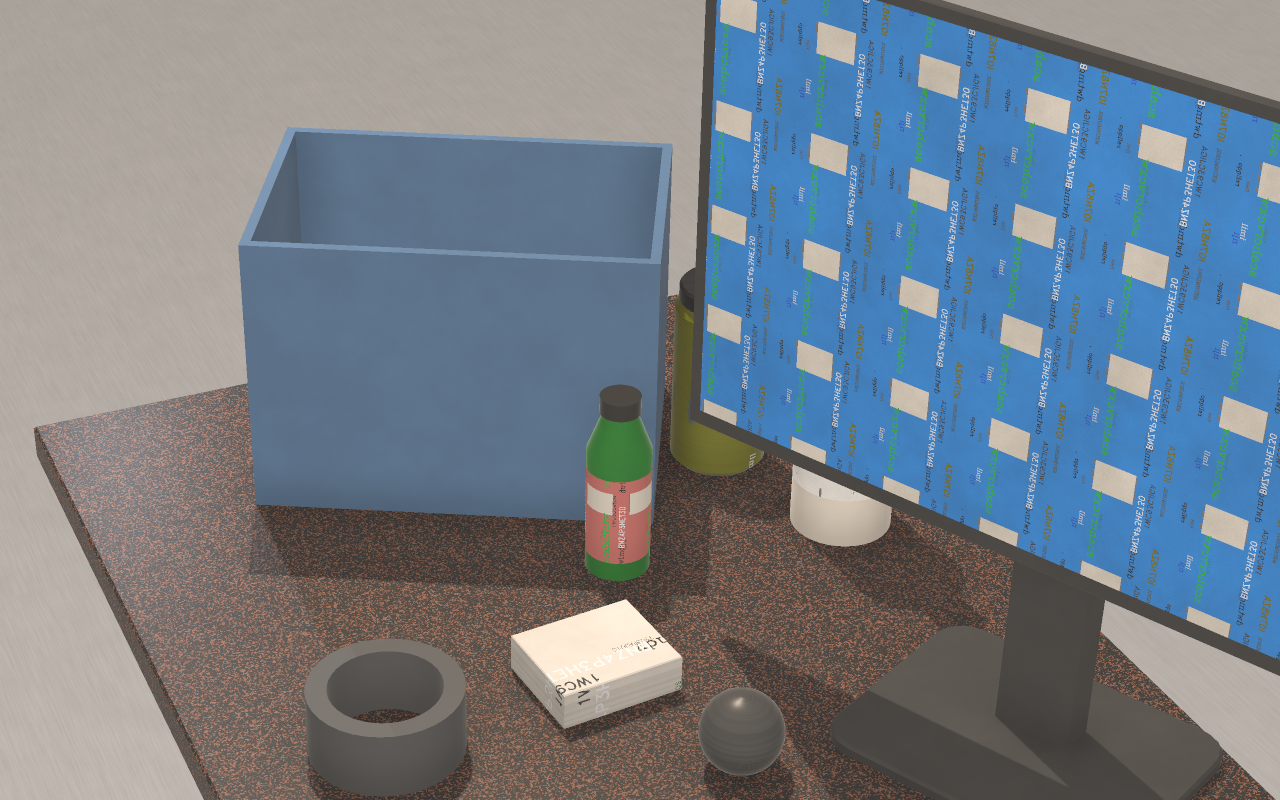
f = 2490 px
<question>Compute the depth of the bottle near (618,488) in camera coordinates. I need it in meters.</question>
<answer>1.76</answer>
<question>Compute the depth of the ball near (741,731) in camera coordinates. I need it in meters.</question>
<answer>1.58</answer>
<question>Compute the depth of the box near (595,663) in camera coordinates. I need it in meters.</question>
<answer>1.67</answer>
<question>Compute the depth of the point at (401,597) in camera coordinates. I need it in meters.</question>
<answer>1.78</answer>
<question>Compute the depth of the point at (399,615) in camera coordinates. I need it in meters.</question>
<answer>1.76</answer>
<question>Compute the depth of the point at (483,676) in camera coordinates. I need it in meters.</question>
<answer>1.70</answer>
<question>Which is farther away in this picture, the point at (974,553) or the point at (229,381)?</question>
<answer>point at (229,381)</answer>
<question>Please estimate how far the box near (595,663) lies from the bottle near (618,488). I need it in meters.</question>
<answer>0.15</answer>
